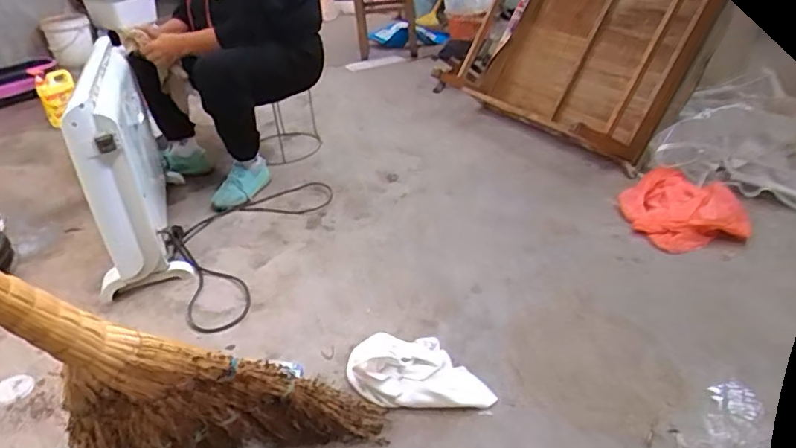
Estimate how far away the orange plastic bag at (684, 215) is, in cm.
140.5
